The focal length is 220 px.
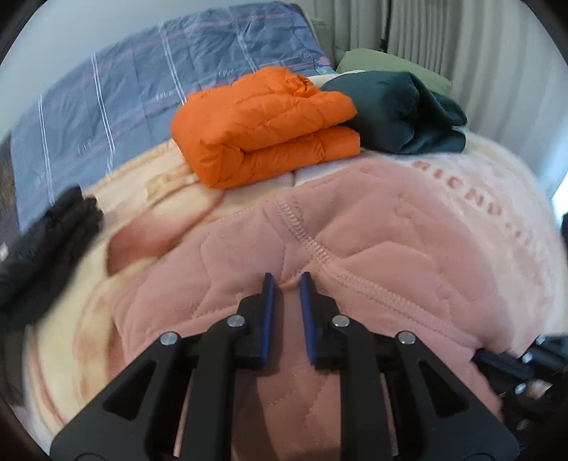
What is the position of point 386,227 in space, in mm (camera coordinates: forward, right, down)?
(114, 57, 1)

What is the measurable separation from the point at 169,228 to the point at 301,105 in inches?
8.06

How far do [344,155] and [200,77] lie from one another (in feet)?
2.36

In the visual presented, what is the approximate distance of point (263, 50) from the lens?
2.306 feet

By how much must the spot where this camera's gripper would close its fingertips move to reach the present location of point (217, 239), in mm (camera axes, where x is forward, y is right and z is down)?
(7, -43, -26)

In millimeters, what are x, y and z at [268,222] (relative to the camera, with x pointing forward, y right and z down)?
(139, -10, -2)

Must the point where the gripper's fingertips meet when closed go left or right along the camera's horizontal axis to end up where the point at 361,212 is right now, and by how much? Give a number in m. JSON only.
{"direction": "right", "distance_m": 0.046}

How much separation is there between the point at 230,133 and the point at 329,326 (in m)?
0.20

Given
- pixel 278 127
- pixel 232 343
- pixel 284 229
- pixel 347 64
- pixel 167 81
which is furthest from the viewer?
pixel 347 64

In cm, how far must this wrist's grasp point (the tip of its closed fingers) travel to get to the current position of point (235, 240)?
4.0

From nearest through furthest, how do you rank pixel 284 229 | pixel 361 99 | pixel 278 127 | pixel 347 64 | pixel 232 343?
pixel 232 343 → pixel 284 229 → pixel 278 127 → pixel 361 99 → pixel 347 64

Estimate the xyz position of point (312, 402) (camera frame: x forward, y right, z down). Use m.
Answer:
(0.072, 0.012, 0.077)

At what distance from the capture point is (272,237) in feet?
0.44

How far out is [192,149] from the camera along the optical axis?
21.7 cm

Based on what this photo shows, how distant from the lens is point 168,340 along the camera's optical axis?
0.06 m

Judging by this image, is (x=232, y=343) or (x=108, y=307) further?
(x=108, y=307)

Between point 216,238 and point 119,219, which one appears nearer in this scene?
point 216,238

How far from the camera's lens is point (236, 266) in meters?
0.12

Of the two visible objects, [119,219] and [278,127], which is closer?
[278,127]

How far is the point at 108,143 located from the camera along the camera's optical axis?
550mm

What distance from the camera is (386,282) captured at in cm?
10.0

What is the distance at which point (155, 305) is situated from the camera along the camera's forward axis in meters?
0.11

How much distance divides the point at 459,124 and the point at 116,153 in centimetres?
92.7

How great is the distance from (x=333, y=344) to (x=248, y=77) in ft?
1.40

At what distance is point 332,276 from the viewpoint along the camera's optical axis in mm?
114

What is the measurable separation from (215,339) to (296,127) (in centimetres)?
22.2

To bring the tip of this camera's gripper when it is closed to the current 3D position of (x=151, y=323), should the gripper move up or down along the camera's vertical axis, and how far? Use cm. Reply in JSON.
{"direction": "down", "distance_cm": 2.6}
